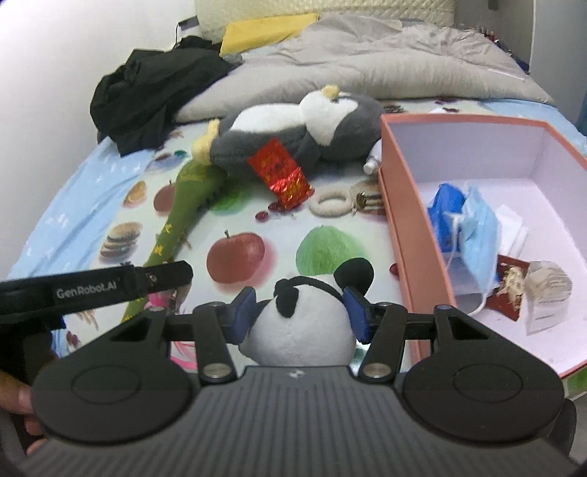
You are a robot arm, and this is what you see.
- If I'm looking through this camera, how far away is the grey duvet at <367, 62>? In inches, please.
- 23.0 in
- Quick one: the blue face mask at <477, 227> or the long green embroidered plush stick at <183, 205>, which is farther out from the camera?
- the long green embroidered plush stick
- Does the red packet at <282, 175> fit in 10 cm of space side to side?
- yes
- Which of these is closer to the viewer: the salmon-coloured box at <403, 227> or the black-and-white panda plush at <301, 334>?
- the black-and-white panda plush
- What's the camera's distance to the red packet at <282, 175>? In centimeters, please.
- 40.5 cm
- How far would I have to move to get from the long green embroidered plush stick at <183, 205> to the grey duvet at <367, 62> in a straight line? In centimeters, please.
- 55.3 cm
